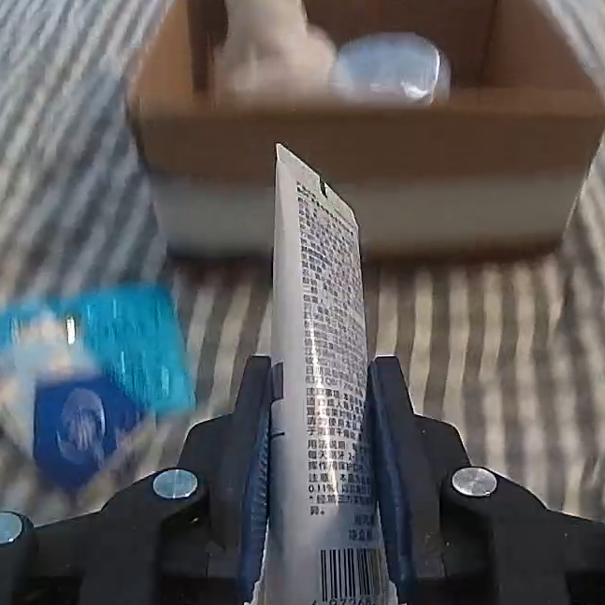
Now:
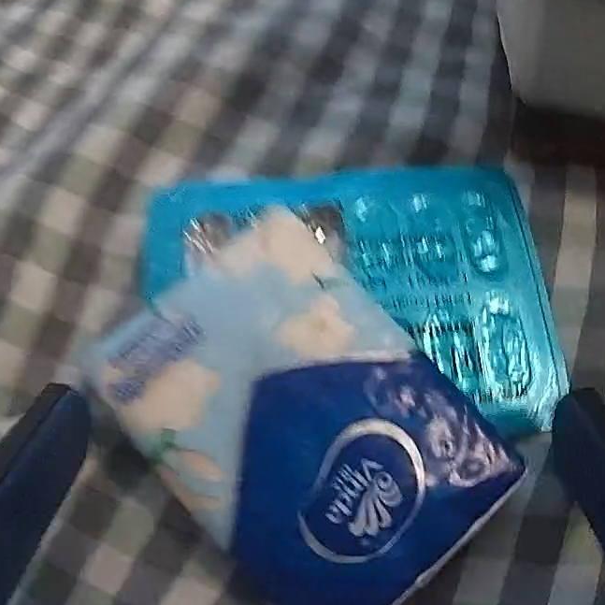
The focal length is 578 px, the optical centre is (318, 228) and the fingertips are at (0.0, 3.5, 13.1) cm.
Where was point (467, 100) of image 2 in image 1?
[153, 247]
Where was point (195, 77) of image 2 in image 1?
[11, 249]
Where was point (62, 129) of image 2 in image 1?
out of view
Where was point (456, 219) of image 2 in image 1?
[136, 313]
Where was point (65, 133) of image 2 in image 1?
out of view
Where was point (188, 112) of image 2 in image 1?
[9, 269]
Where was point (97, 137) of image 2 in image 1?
out of view
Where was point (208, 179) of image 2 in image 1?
[19, 303]
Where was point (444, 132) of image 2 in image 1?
[139, 266]
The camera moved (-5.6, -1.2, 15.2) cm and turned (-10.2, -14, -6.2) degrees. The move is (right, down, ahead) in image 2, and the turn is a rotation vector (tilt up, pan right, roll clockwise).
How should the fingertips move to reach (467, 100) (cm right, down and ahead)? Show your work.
Same point in image 1: (153, 247)
Lens distortion: too large to triangulate
Depth ≈ 17.2 cm
Right of the camera ≈ 4.6 cm
Down from the camera ≈ -4.0 cm
From the fingertips = (right, down, depth) - fingertips = (4.6, -4.0, 17.2) - (0.0, 3.5, 13.1) = (4.6, -7.5, 4.1) cm
Would closing now pinch that exact spot? no
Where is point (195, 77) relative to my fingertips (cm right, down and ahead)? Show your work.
Same point in image 1: (11, 249)
Lens distortion: too large to triangulate
Depth ≈ 15.8 cm
Right of the camera ≈ -3.5 cm
Down from the camera ≈ -4.3 cm
From the fingertips = (right, down, depth) - fingertips = (-3.5, -4.3, 15.8) - (0.0, 3.5, 13.1) = (-3.5, -7.8, 2.7) cm
Would closing now pinch that exact spot? no
